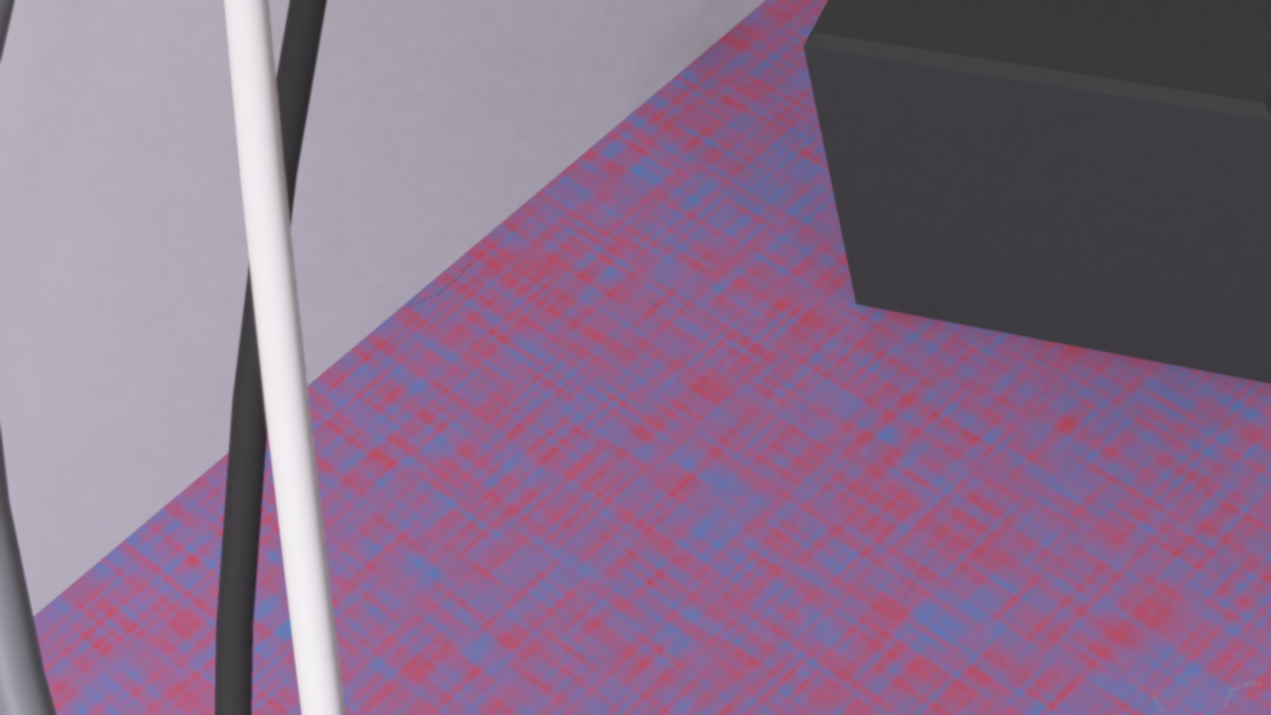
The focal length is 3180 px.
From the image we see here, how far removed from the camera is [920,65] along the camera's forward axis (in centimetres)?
59.0

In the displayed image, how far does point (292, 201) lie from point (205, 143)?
19.6cm

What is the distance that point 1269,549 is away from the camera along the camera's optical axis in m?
0.59

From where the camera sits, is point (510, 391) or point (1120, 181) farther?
point (510, 391)

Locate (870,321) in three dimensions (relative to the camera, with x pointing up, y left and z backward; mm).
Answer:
(7, -48, -651)

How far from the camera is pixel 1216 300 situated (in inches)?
23.87

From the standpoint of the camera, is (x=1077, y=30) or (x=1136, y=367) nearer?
(x=1077, y=30)

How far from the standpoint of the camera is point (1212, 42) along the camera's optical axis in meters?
0.58

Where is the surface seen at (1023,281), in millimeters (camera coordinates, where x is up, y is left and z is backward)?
(15, -76, -625)

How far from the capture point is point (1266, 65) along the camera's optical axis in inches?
22.43

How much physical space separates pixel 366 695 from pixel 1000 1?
0.18m

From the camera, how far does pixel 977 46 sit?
23.11 inches

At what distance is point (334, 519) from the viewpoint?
0.64 meters

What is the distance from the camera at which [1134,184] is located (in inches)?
23.26

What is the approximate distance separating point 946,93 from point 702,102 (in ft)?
0.39

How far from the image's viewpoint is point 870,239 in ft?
2.08

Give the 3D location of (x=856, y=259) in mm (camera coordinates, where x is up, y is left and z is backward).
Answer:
(20, -45, -641)

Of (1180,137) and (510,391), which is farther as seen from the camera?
(510,391)

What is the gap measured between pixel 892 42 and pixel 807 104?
4.14 inches

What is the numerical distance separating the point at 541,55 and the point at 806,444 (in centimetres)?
10.6

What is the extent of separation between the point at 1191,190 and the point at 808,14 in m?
0.15
